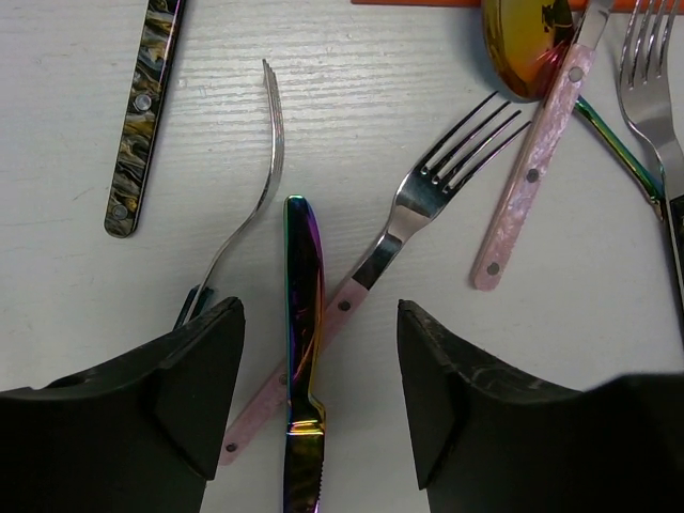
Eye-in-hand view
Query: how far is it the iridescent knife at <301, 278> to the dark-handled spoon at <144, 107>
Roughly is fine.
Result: The distance from the iridescent knife at <301, 278> to the dark-handled spoon at <144, 107> is 9 centimetres.
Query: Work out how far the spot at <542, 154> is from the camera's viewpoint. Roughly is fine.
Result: Relative to the camera, the spot at <542, 154> sits at a depth of 19 centimetres.
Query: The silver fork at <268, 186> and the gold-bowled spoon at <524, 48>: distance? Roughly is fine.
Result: The direct distance between the silver fork at <268, 186> and the gold-bowled spoon at <524, 48> works out to 12 centimetres.
